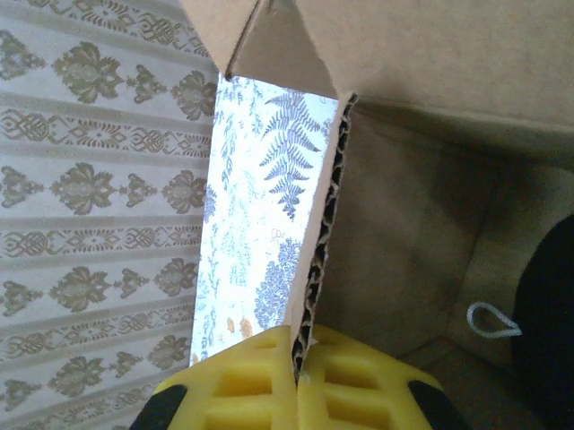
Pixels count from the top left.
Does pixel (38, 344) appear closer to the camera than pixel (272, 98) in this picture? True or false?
false
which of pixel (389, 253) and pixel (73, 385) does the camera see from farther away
That would be pixel (73, 385).
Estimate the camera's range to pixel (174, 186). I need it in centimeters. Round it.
Depth: 52 cm.
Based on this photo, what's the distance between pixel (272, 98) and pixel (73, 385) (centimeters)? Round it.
That's roughly 50 cm.
